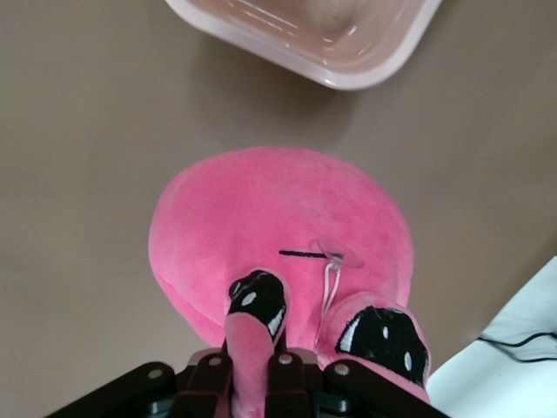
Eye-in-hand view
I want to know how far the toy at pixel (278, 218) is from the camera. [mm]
About 202 mm.
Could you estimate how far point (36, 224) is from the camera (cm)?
54.1 cm from the camera.
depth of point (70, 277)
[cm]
The depth is 59.1 cm.
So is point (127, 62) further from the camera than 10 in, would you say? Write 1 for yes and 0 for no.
1
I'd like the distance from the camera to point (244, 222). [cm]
About 20.0 cm from the camera.
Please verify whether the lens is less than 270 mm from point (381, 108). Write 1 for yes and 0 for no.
0
